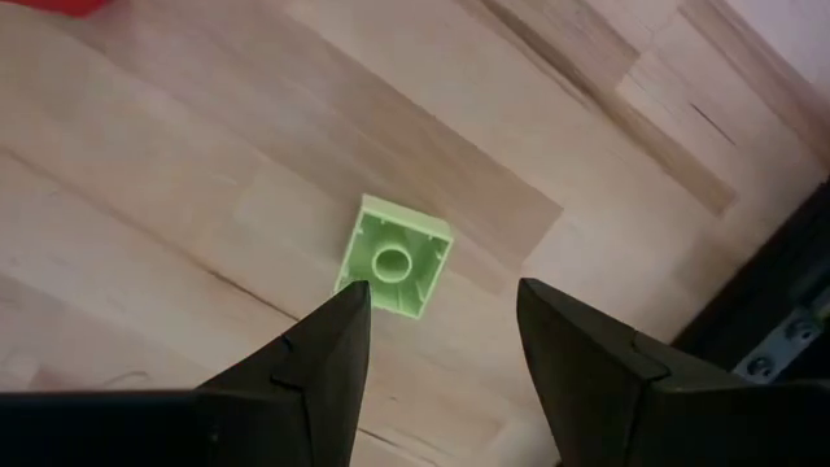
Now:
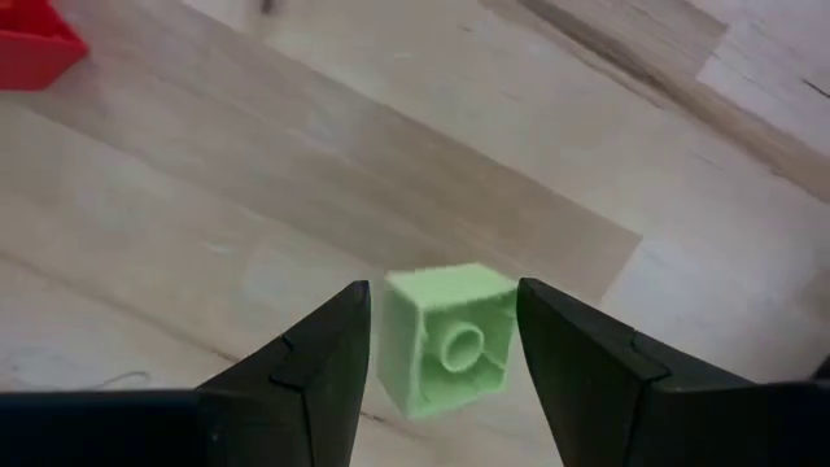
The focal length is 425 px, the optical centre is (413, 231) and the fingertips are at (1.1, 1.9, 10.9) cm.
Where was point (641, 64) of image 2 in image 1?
[576, 72]
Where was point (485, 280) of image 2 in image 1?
[435, 224]
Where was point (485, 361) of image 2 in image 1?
[414, 289]
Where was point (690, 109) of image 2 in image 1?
[608, 112]
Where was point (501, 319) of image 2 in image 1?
[434, 261]
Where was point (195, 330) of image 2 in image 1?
[190, 248]
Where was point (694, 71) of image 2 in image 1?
[614, 84]
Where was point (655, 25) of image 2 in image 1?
[589, 44]
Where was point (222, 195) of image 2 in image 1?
[227, 131]
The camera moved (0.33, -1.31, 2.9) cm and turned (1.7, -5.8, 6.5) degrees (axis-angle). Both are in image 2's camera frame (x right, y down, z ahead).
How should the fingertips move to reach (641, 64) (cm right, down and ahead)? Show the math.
Match in image 1: (576, 72)
Lens distortion: small
Without the rotation = (576, 72) rotated by (-1.7, 5.8, -6.5) degrees = (606, 59)
Parallax in x = 606 - 641 = -35 px
Pixels from centre = 606 - 413 = 193 px
Depth = (focal length * move right - pixels from centre * move ahead) / parallax = (425 * 0.33 - 193 * 2.9) / (-35) = (140.25 - 559.7) / (-35) = -419.45 / (-35) = 12.0 cm
Right of the camera = (x - centre x) * depth / focal length = (641 - 413) * 12.0 / 425 = 6.4 cm
Down from the camera = (y - centre y) * depth / focal length = (64 - 231) * 12.0 / 425 = -4.7 cm
Offset = (right, down, depth) - fingertips = (6.4, -4.7, 12.0) - (1.1, 1.9, 10.9) = (5.3, -6.6, 1.1) cm
If I closed now, would that point be between the fingertips? no
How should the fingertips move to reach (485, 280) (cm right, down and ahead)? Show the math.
Match in image 1: (435, 224)
Lens distortion: small
Without the rotation = (435, 224) rotated by (-1.7, 5.8, -6.5) degrees = (478, 232)
Parallax in y = 232 - 280 = -48 px
Pixels from centre = 232 - 231 = 1 px
Depth = (focal length * move down - pixels from centre * move ahead) / parallax = (425 * (-1.31) - 1 * 2.9) / (-48) = (-556.75 - 2.9) / (-48) = -559.65 / (-48) = 11.7 cm
Right of the camera = (x - centre x) * depth / focal length = (485 - 413) * 11.7 / 425 = 2.0 cm
Down from the camera = (y - centre y) * depth / focal length = (280 - 231) * 11.7 / 425 = 1.3 cm
Offset = (right, down, depth) - fingertips = (2.0, 1.3, 11.7) - (1.1, 1.9, 10.9) = (0.9, -0.6, 0.8) cm
If I closed now, would that point be between the fingertips? maybe
